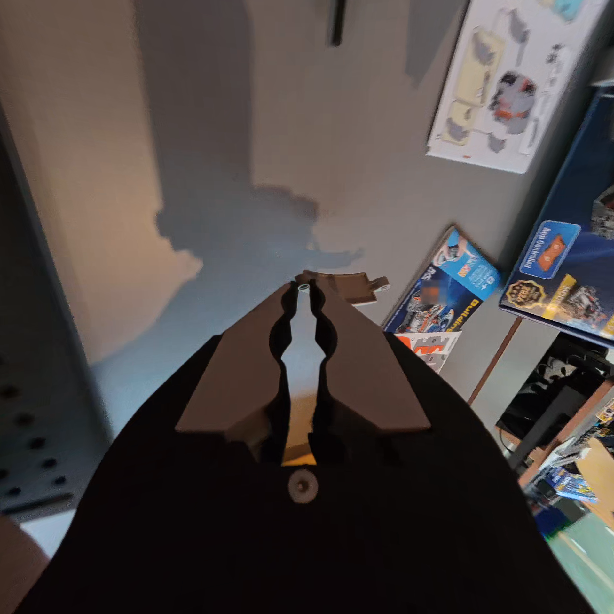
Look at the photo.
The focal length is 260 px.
### Need depth of the spot at column 488, row 205 from the camera. (Unit: centimetres) Reply in plain English.
Roughly 24.5 centimetres from the viewpoint.

### In three-dimensional space, how far apart are the spot at column 534, row 342 and the spot at column 561, row 471? (Unit: centimetres) Reply in plain English.
Looks like 184.0 centimetres.

### Depth check: is the spot at column 515, row 578 in front of the spot at column 534, row 342 from the camera's point of view? True or false?
True.

### checking depth order, the spot at column 100, row 564 or the spot at column 402, row 428 nearer the camera? Reply in plain English.
The spot at column 100, row 564 sits closer.

### depth of the spot at column 164, row 389
(Unit: centimetres) Reply in plain English.
Maybe 7.5 centimetres.

### Camera-to-spot at column 561, row 471 range? (Unit: centimetres) Reply in plain English.
I'd estimate 155.1 centimetres.

